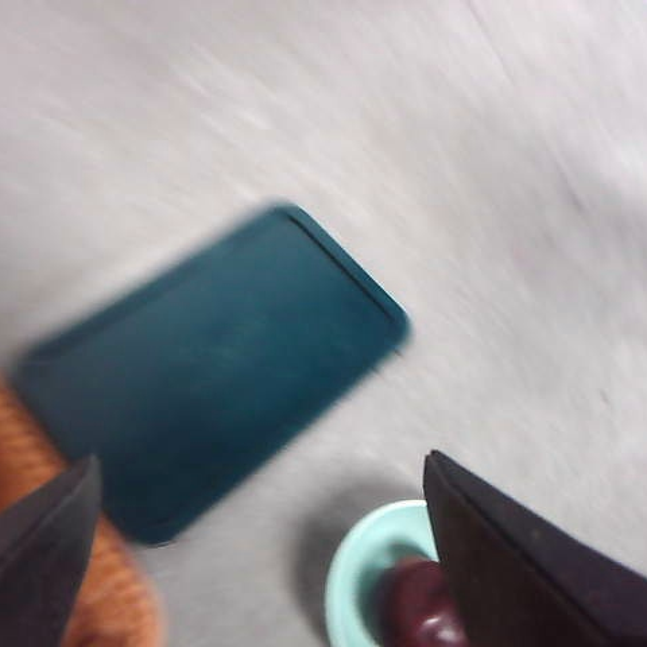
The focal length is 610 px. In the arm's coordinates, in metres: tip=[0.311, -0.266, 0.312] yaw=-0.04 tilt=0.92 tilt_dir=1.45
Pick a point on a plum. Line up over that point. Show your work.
Plum: at (426, 613)
Going straight down, the gripper lands at: (214, 629)
Offset right in the picture ≈ 0.114 m
Offset up in the picture ≈ 0.004 m
Picture right, in the arm's axes = (cos(yaw), sin(yaw)) = (cos(-0.04), sin(-0.04)) = (0.999, -0.040)
Picture up, in the arm's axes = (-sin(yaw), cos(yaw)) = (0.040, 0.999)
Move = offset right × picture right + offset up × picture up = 0.114 × (0.999, -0.040) + 0.004 × (0.040, 0.999) = (0.114, -0.001) m
Target = tip + move = (0.311, -0.266) + (0.114, -0.001) = (0.425, -0.267) m
Length of the move = √(0.114² + (-0.001)²) = 0.114 m
Already lined up (within 0.02 m)? 0.114 ≥ 0.02, so no
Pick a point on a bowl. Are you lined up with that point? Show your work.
Bowl: at (363, 566)
Going straight down, the gripper lands at: (214, 629)
Offset right in the picture ≈ 0.094 m
Offset up in the picture ≈ 0.037 m
Picture right, in the arm's axes = (cos(yaw), sin(yaw)) = (cos(-0.04), sin(-0.04)) = (0.999, -0.040)
Picture up, in the arm's axes = (-sin(yaw), cos(yaw)) = (0.040, 0.999)
Move = offset right × picture right + offset up × picture up = 0.094 × (0.999, -0.040) + 0.037 × (0.040, 0.999) = (0.095, 0.033) m
Target = tip + move = (0.311, -0.266) + (0.095, 0.033) = (0.406, -0.233) m
Length of the move = √(0.095² + 0.033²) = 0.101 m
Lined up (within 0.02 m)? 0.101 ≥ 0.02, so no
